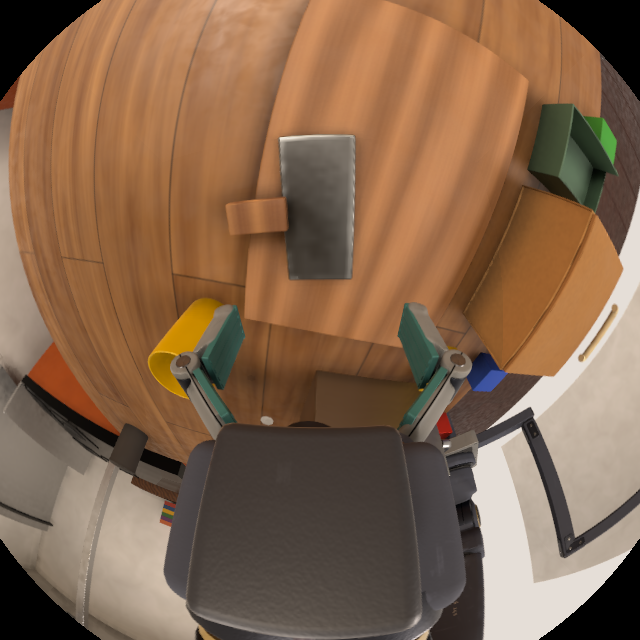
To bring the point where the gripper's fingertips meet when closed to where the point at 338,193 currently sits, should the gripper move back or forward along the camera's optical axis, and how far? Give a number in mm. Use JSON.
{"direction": "forward", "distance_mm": 31}

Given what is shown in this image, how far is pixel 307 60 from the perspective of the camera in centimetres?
10.0

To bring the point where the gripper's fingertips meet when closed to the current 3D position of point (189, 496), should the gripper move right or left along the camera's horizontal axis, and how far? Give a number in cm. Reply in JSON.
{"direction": "left", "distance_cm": 3.1}

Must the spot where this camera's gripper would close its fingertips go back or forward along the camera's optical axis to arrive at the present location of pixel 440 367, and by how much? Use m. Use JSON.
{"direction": "back", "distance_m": 0.049}

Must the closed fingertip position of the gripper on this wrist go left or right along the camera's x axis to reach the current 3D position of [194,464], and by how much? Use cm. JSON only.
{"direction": "left", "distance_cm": 3.2}

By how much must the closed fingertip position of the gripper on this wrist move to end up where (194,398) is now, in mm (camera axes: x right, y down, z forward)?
(-54, 34, -51)

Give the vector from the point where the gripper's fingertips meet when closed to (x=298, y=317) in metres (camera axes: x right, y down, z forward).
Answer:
(-0.023, -0.002, 0.112)

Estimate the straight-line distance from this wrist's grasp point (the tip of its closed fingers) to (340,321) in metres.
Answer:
0.117

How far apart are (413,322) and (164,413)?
58.8 cm

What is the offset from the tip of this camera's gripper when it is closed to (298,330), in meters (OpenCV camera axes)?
(-0.026, 0.013, 0.146)

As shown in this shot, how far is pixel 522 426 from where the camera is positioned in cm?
35.7

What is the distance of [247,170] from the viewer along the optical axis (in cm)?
17.3

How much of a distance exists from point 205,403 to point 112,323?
370 mm

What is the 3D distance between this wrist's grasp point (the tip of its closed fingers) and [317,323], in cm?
11.7

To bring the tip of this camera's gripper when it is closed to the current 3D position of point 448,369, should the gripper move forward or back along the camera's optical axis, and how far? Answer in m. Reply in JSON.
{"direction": "back", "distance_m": 0.050}

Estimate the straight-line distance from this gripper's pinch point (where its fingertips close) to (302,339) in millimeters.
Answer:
158

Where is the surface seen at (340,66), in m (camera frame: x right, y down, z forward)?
(0.016, -0.197, 0.103)

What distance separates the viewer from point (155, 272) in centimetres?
23.3

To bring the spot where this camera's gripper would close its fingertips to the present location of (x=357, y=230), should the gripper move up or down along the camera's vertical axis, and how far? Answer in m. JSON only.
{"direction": "up", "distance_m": 0.078}

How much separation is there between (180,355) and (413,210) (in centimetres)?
20.2
